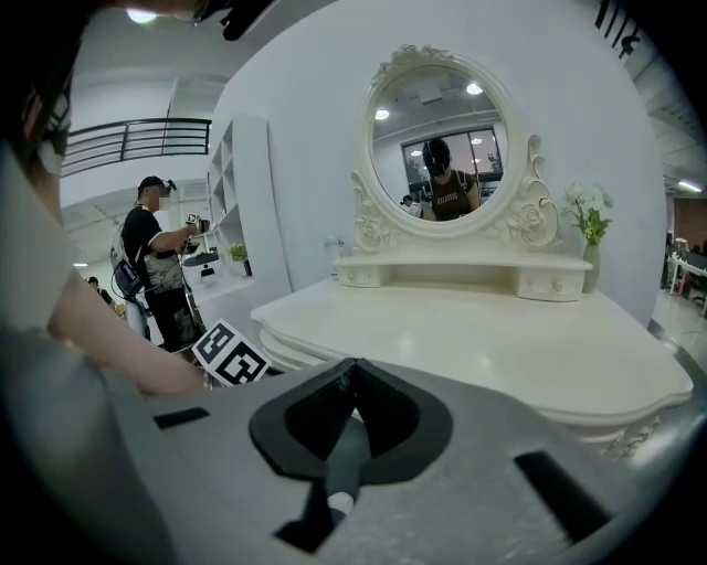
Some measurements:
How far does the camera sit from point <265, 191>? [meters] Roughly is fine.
0.94 m
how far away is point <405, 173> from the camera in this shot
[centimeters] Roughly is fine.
51 cm
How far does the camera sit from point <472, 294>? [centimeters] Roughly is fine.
38 cm
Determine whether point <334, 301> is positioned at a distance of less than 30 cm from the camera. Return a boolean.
false
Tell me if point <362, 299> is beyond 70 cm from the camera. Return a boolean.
false
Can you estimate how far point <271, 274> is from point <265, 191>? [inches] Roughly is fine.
22 in
